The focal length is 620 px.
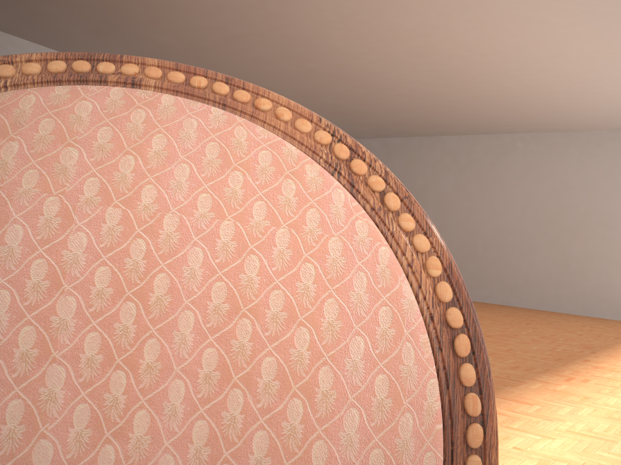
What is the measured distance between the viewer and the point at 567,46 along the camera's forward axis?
341 inches

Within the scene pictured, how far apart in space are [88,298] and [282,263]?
3.5 inches

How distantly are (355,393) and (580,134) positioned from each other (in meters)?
14.8

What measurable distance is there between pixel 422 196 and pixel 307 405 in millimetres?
15716

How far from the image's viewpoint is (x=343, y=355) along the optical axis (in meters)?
0.28

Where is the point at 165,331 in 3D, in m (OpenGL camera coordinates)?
(-0.06, -0.04, -0.27)

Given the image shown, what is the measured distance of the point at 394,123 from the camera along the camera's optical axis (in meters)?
14.5

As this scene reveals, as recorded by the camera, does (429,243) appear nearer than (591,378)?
Yes

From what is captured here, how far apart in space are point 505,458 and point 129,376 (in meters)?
2.80

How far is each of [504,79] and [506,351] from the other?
5.71 meters

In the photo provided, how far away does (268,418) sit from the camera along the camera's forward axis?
27 centimetres

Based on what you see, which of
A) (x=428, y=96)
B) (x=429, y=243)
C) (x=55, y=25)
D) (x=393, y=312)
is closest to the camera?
(x=393, y=312)

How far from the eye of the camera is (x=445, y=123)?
46.3 ft

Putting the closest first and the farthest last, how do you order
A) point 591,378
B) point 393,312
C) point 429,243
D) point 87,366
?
point 87,366
point 393,312
point 429,243
point 591,378

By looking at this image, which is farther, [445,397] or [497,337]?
[497,337]

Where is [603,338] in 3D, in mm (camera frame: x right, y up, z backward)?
(4088, -1484, -8700)

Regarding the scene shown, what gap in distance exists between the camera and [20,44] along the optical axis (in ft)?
34.6

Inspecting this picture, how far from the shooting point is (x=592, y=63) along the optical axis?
9.27 m

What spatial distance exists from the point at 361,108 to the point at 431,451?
529 inches

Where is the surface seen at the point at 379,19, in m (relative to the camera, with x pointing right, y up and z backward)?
(0.92, 2.86, -8.28)

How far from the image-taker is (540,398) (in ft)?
13.5

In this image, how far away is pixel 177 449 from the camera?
266 mm

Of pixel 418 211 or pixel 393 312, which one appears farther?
pixel 418 211
